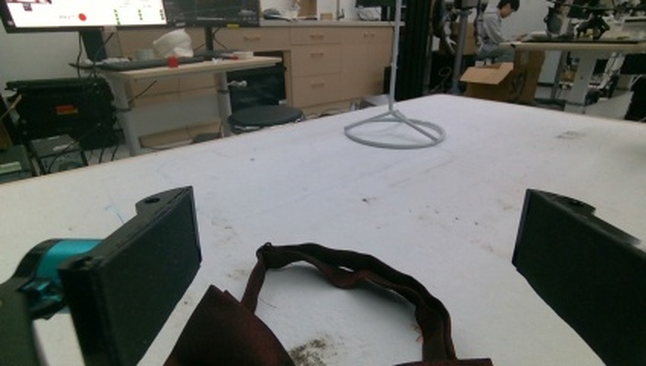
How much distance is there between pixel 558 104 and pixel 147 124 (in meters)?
3.28

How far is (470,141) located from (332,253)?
0.31m

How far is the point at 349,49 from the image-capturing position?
10.550ft

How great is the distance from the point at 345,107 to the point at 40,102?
96.64 inches

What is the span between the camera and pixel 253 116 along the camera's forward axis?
4.517 feet

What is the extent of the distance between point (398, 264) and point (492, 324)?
0.06 meters

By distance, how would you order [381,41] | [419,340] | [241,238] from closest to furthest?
[419,340]
[241,238]
[381,41]

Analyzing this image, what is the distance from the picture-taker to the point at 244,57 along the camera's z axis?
1732mm

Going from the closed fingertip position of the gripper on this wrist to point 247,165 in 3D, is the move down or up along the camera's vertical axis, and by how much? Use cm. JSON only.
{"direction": "up", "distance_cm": 2.7}

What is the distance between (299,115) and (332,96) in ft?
6.56

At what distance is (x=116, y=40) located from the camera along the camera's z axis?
2.10 m

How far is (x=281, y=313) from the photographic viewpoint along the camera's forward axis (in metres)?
0.17

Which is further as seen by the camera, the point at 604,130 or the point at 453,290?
the point at 604,130

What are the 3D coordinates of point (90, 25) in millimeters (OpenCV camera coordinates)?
(-974, -661, 1374)

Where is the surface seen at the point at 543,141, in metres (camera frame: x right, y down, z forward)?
(0.286, -0.055, 0.427)

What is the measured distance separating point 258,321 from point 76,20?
1.71 m

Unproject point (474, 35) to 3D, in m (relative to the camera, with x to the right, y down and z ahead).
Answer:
(1.583, -1.539, 3.438)

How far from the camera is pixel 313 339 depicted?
159mm

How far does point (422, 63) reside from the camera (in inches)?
84.44

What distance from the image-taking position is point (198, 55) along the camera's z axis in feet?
5.66

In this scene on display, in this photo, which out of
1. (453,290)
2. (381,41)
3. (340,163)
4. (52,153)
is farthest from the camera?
(381,41)

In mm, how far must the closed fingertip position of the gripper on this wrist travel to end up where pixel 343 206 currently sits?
164

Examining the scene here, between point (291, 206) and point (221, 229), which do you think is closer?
point (221, 229)

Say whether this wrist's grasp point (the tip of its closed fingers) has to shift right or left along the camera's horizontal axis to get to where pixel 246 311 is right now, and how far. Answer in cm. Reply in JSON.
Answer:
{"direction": "left", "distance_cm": 4.0}

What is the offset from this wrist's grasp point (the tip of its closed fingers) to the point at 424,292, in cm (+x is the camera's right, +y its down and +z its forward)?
(4.1, 4.7, 5.3)

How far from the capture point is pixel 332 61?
10.349ft

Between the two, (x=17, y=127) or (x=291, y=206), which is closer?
(x=291, y=206)
